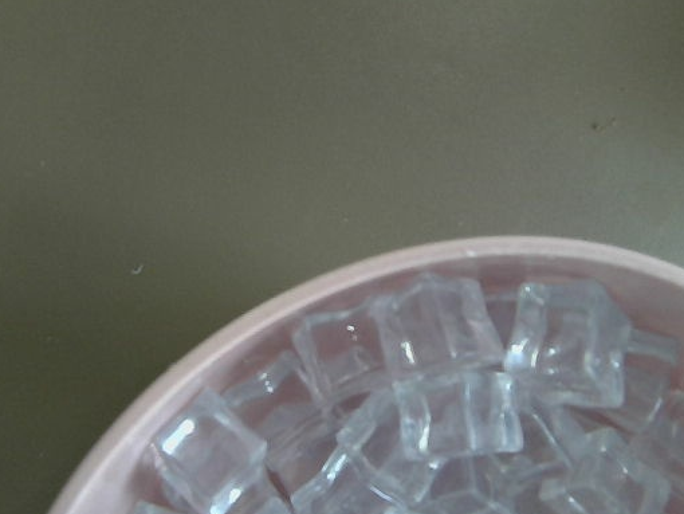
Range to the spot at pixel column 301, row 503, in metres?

0.165 metres

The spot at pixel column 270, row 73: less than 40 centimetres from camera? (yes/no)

Yes

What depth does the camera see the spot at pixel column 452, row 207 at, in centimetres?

22.1 centimetres

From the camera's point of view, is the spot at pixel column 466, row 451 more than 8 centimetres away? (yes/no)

Yes

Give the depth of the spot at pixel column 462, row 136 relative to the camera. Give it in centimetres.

22.1 centimetres

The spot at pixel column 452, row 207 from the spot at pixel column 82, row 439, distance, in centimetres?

14.9 centimetres

